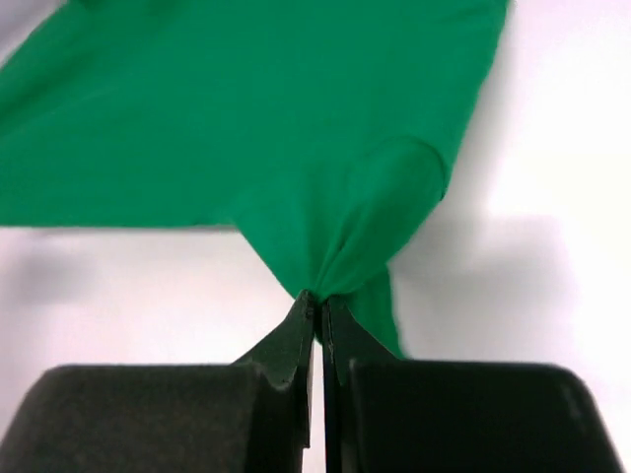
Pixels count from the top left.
Prompt: I'd like to know the distance between the point at (142, 42) and the point at (513, 101). Use inches.
Response: approximately 14.0 in

Prompt: Report the point-to-point distance between the point at (444, 145) and the point at (310, 114). Use inches.
Response: approximately 4.3 in

Prompt: Does the point at (513, 101) lie beyond 6.3 in of the camera? (yes/no)
Response: yes

Prompt: Farther one, the point at (444, 145) or the point at (310, 114)?
Response: the point at (310, 114)

Prompt: The point at (425, 124) or the point at (142, 42): which one is nearer the camera?
Response: the point at (425, 124)

Prompt: Give the depth of the point at (202, 186) relative to the camera. Use inches.
Response: approximately 13.5 in

